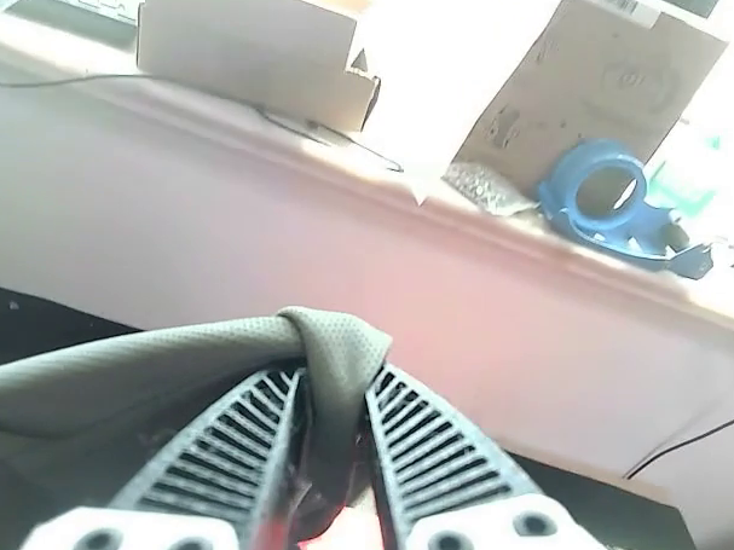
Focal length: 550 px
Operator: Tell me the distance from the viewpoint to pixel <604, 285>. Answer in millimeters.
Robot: 502
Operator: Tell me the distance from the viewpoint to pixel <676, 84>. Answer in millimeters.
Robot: 451
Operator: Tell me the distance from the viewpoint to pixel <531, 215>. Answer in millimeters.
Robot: 494
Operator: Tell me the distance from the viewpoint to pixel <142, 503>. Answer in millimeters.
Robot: 81
